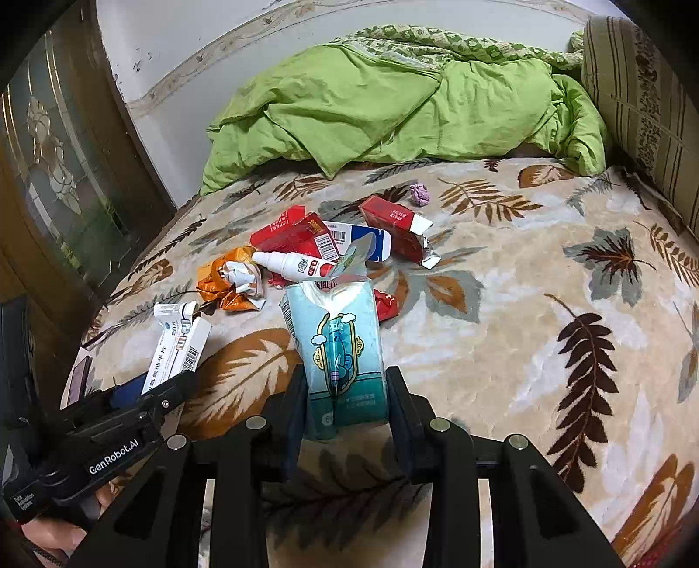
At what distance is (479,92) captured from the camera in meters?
0.386

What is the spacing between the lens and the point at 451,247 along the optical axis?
0.897ft

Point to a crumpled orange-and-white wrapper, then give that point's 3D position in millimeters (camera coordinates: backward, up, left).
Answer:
[231, 279], at (-254, 22, 114)

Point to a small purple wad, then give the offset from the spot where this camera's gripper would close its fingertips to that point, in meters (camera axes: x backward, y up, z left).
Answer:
(420, 194), offset (-0.213, 0.186, -0.104)

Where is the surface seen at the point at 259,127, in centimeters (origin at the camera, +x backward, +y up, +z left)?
(-50.3, 40.1, 19.6)

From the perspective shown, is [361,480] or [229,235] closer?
[361,480]

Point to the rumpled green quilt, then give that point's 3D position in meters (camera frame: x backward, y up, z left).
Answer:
[393, 109], at (-0.434, 0.387, -0.098)

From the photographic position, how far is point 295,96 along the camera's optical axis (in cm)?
44.7

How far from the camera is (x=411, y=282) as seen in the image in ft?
0.835

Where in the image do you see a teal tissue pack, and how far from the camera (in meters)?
(338,345), 0.104 meters

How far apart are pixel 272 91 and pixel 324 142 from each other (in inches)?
7.49

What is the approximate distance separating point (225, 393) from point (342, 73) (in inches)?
24.61

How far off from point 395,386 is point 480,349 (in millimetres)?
118

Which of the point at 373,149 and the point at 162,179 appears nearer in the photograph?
the point at 373,149

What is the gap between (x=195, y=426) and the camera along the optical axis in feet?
0.615

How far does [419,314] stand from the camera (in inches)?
8.86

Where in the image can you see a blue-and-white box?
(380, 246)

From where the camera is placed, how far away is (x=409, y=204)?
1.185 ft

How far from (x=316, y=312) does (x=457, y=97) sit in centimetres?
59.5

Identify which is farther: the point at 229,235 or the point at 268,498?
the point at 229,235

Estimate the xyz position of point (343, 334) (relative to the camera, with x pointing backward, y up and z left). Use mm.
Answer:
(-105, -13, 1)

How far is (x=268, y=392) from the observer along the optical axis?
0.202m
